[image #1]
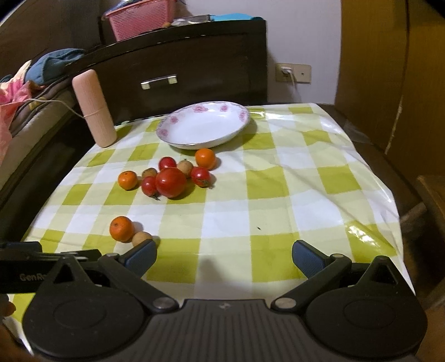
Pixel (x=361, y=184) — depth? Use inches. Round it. Approximately 10in.
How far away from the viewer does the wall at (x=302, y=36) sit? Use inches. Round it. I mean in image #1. Roughly 27in.
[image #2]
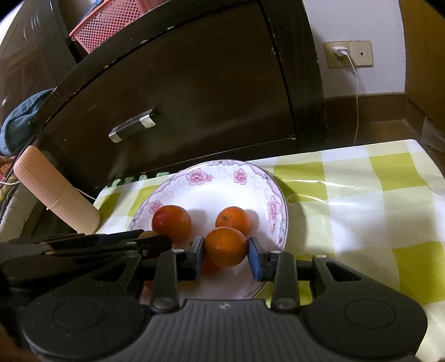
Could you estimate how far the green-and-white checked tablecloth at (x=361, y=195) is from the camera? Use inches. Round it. The depth is 7in.
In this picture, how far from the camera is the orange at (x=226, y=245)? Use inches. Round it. It's about 5in away.
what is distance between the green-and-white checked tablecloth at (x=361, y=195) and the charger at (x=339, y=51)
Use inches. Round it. About 21in, straight-line.
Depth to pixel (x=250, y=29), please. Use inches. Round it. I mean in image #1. 15in from the camera.
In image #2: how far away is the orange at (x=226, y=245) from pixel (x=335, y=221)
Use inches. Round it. Roughly 4in in a straight line.
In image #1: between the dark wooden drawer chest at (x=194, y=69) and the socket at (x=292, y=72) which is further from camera The socket lies farther out.
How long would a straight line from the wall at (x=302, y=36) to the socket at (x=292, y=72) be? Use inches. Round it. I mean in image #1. Somewhere around 8in.
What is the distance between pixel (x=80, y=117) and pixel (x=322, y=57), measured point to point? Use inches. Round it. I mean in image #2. I'd say 26in.
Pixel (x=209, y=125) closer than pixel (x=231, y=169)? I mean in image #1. no
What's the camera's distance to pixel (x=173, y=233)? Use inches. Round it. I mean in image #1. Close to 10in.
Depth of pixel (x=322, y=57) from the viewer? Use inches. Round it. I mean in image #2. Somewhere near 19in.
